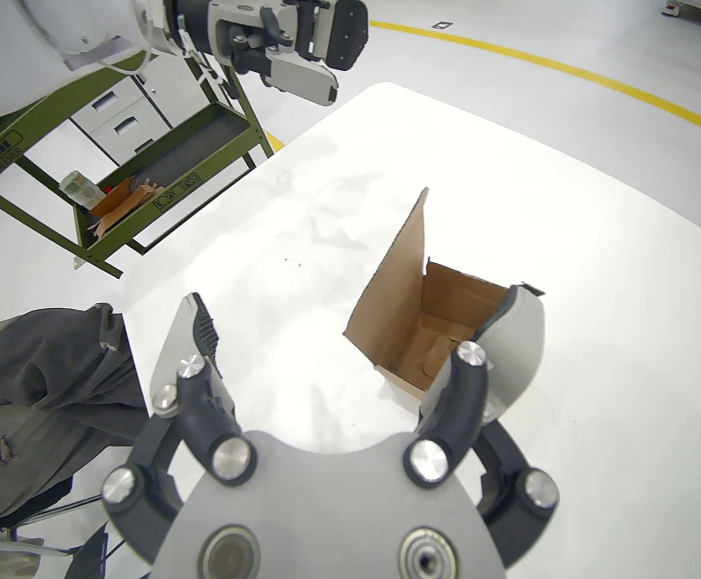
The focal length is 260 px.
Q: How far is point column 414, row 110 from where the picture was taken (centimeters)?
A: The camera is 41.0 centimeters from point column 414, row 110.
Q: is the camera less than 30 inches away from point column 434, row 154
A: yes
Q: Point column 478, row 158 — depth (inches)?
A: I'd say 13.3 inches.
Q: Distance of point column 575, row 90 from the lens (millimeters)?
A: That's 1165 millimeters.
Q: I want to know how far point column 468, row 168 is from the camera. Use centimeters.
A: Depth: 33.4 centimeters.
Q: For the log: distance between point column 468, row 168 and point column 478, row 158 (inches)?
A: Around 0.9 inches, point to point.
